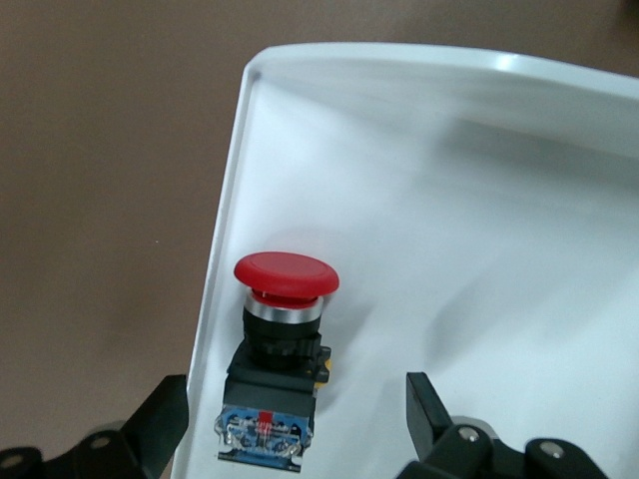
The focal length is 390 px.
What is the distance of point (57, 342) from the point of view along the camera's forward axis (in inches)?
13.26

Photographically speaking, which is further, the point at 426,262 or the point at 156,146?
the point at 156,146

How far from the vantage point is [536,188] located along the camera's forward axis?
17.8cm

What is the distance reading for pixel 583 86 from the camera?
0.103 metres

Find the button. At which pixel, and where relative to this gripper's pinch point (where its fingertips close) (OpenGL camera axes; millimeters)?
(285, 329), offset (-2, 28, 27)

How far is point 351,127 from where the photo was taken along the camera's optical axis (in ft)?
0.558

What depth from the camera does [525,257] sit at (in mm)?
184

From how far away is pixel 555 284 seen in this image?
0.614 ft

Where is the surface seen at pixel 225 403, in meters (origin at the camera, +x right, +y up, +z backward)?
(-0.036, -0.060, -0.142)

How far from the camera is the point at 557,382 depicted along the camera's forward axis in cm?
19.6

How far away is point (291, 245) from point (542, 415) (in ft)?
0.518

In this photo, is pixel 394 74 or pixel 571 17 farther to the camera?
pixel 571 17

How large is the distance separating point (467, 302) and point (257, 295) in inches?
4.13

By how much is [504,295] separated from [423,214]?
58 mm

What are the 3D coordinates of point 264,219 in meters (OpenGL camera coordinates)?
(-0.026, 0.010, -0.171)

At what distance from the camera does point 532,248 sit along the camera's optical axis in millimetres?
183

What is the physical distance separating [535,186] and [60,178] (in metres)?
0.339

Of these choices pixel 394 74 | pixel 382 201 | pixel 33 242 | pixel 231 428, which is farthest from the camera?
pixel 33 242
